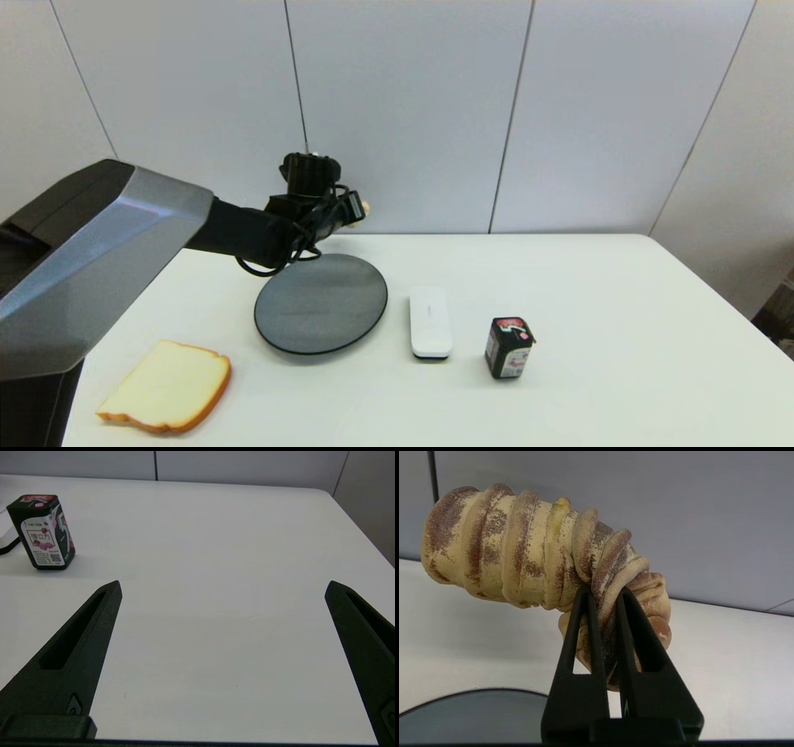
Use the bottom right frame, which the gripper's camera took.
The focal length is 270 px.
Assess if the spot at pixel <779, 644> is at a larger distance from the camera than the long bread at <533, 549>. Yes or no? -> Yes
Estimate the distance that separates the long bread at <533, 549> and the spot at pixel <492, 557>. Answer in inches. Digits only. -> 0.6
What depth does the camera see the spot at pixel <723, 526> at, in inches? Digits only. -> 8.7
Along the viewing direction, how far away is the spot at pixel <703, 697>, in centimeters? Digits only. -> 27.9
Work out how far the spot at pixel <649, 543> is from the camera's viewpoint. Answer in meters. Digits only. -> 0.234
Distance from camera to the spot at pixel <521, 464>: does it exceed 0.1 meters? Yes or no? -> Yes
